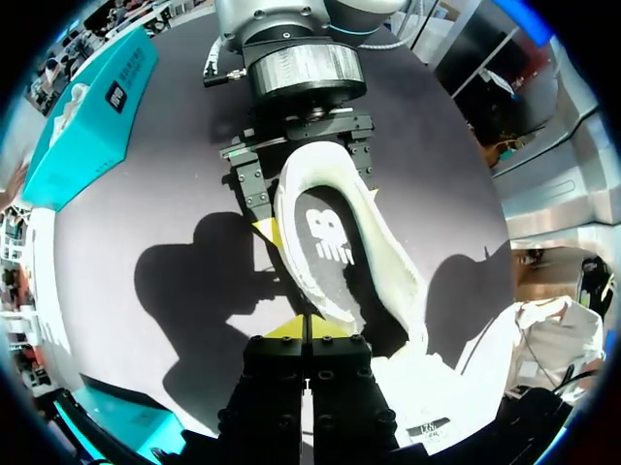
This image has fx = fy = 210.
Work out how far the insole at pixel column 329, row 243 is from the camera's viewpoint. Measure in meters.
0.191 meters
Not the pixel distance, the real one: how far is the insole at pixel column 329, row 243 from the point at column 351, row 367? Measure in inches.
5.1 inches
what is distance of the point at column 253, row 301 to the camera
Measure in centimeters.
21.1 centimeters
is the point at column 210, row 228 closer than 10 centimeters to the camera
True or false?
false
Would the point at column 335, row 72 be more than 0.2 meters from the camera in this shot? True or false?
false
